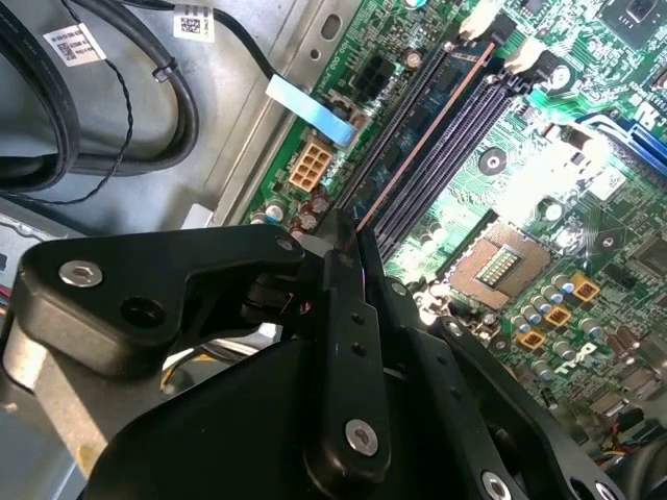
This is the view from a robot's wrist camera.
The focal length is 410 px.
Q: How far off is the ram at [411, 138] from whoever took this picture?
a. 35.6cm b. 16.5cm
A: b. 16.5cm
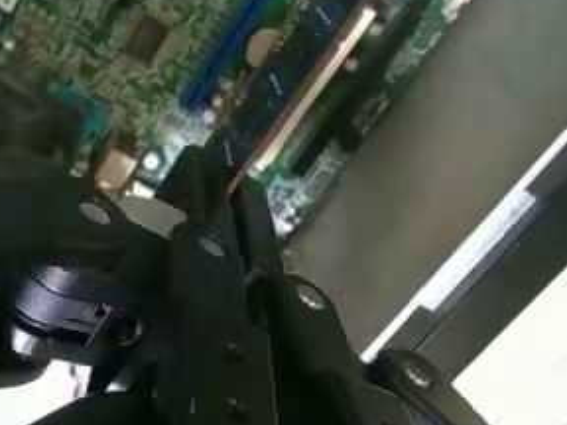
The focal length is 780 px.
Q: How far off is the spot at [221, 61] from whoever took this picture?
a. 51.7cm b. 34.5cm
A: b. 34.5cm
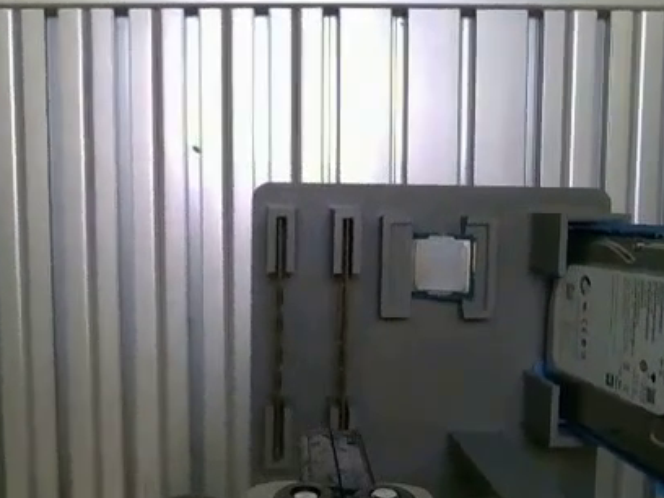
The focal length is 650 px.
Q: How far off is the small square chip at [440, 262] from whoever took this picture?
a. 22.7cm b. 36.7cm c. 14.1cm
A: b. 36.7cm
